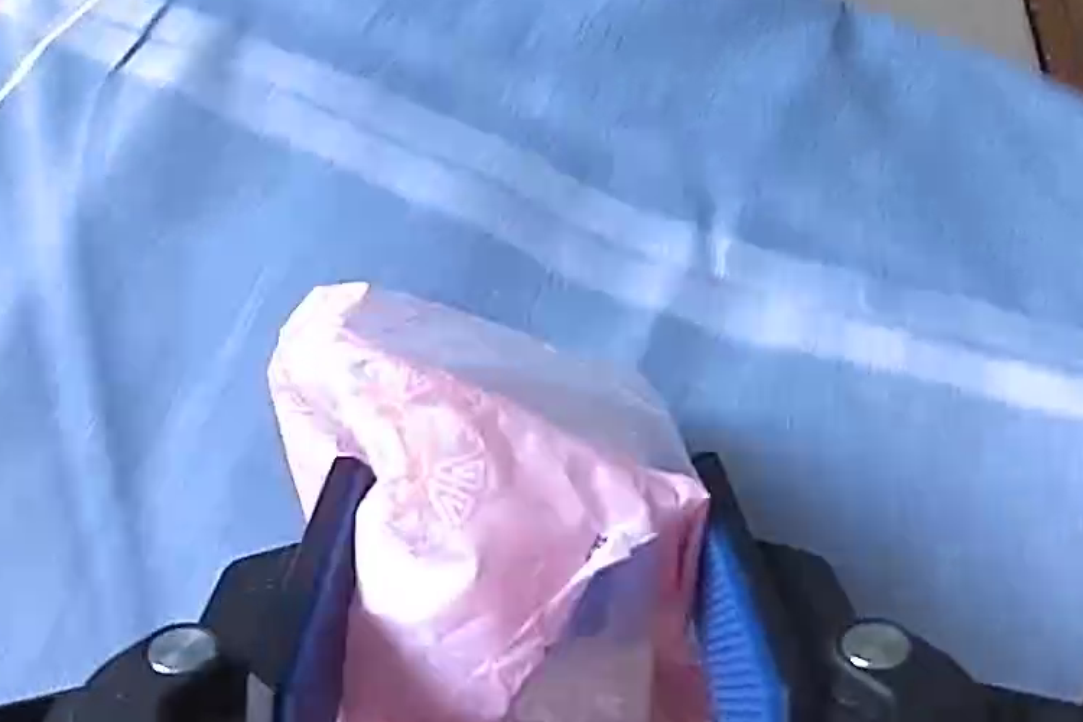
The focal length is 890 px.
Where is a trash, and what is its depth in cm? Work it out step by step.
Position in the image: (532, 522)
Opposite edges: (357, 554), (706, 502)
Apparent size = sqrt((706 - 357)^2 + (554 - 502)^2) = 353 px
True size ≈ 4.2 cm
Distance from the camera = focal length * true size / apparent size = 890 * 4.2 / 353 = 10.6 cm
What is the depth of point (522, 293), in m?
0.18
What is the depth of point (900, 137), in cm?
22.3
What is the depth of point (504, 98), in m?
0.21
